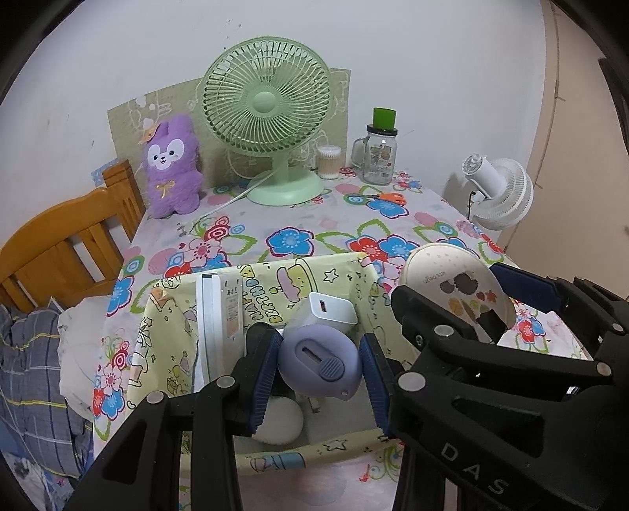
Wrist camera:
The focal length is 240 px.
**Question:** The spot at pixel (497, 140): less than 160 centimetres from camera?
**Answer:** Yes

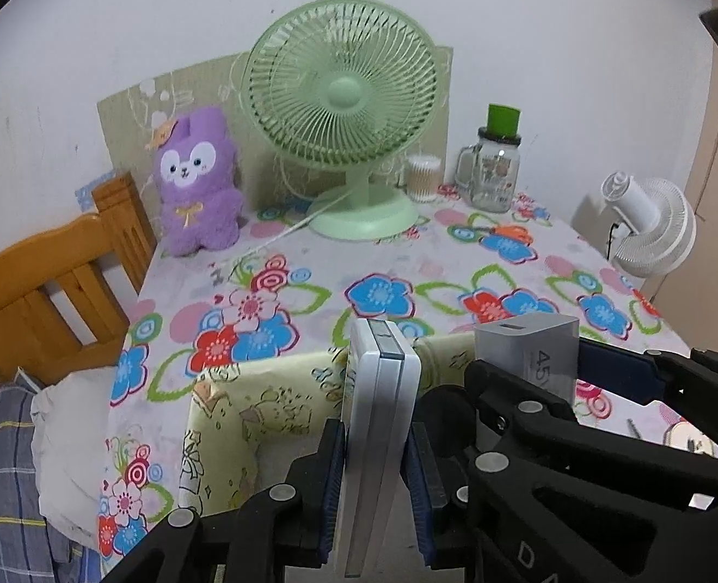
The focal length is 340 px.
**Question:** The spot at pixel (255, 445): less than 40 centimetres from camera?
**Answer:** Yes

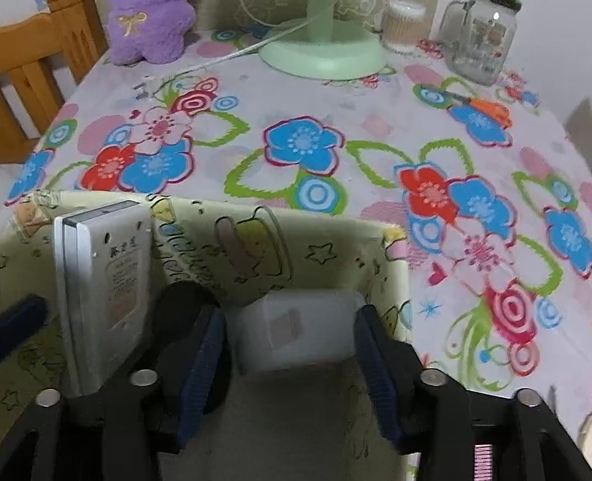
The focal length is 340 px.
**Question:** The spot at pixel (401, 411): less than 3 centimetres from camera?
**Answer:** No

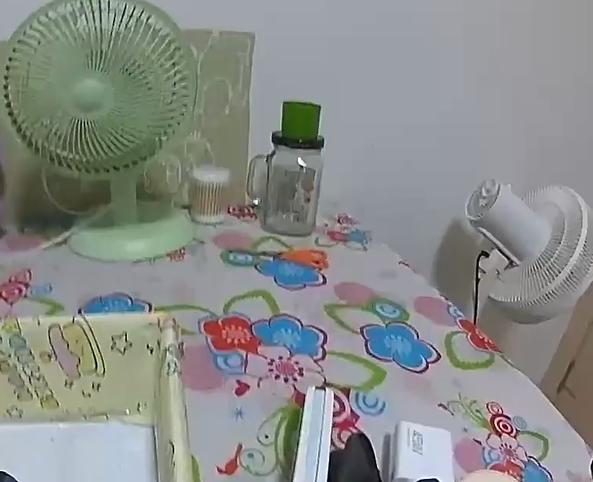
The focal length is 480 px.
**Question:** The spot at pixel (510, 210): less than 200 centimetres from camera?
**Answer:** Yes

